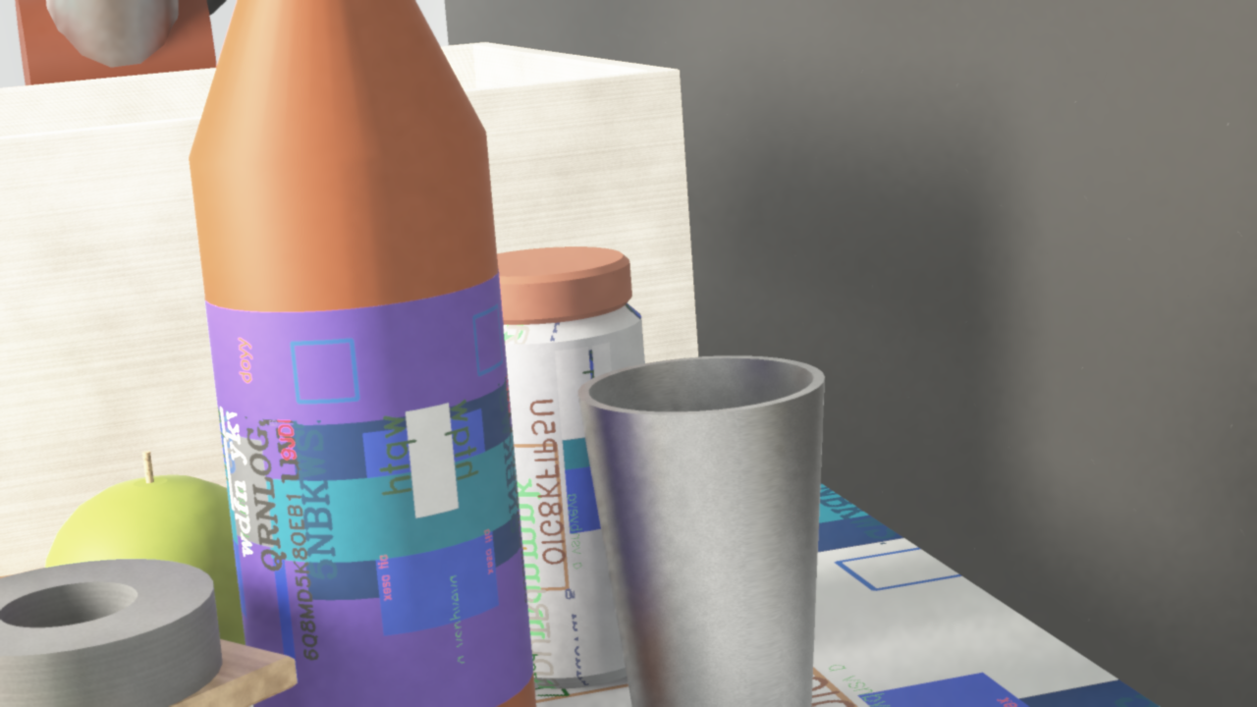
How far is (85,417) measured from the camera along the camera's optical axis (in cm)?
80.9

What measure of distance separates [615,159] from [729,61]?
0.520m

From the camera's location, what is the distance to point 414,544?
51.4 cm

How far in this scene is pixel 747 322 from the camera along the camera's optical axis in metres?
1.399

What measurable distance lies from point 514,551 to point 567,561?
9.8cm

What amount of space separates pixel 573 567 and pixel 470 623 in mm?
114

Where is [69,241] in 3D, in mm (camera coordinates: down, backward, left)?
(-43, -795, 216)

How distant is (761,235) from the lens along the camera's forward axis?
1350mm

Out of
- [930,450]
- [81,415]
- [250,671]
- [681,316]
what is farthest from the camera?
[930,450]

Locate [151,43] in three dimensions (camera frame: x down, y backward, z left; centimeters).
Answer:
(-18.4, -122.5, 28.3)

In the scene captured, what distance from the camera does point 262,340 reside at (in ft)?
1.656

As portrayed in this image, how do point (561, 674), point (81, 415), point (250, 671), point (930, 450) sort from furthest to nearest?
point (930, 450) → point (81, 415) → point (561, 674) → point (250, 671)

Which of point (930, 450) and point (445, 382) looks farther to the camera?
point (930, 450)

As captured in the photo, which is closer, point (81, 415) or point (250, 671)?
point (250, 671)

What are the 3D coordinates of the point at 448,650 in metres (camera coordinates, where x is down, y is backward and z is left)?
(0.075, -0.523, 0.046)

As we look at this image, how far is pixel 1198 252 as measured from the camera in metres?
0.839

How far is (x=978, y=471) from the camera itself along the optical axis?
107.2 cm

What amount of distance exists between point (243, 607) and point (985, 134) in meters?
0.575

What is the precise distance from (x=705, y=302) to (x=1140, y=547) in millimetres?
606

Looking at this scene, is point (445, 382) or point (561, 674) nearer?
point (445, 382)

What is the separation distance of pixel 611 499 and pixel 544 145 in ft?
1.077

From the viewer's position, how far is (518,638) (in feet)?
1.781

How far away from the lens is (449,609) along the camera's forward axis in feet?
1.710
